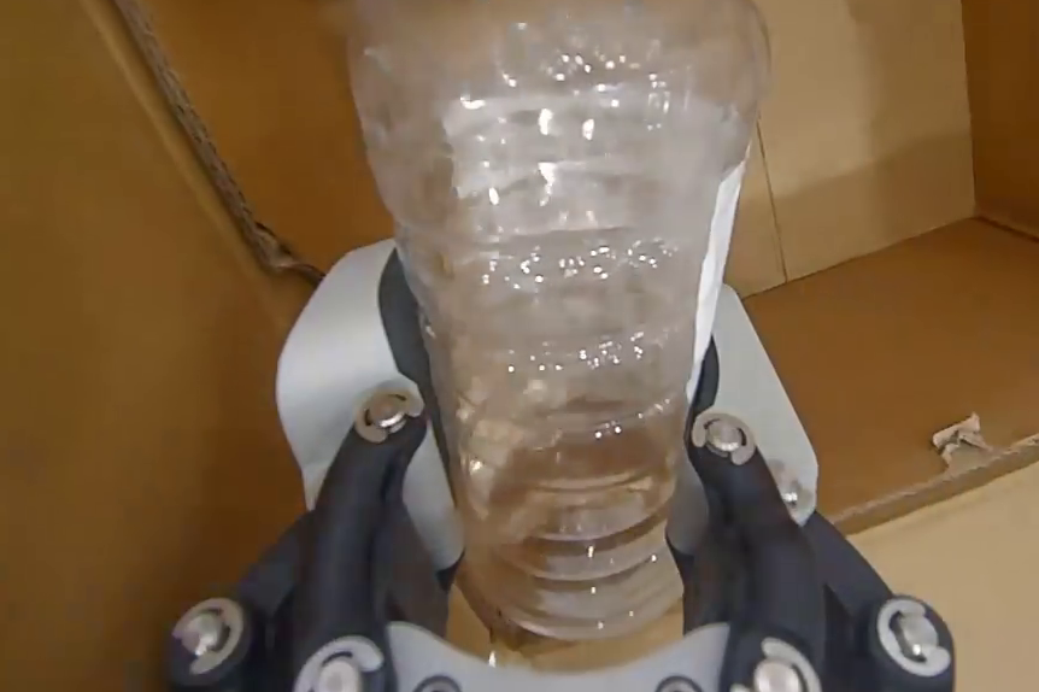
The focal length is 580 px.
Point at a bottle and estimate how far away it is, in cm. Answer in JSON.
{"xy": [562, 65], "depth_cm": 7.3}
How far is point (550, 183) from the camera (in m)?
0.080
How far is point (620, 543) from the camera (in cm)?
11.6
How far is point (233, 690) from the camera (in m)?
0.063
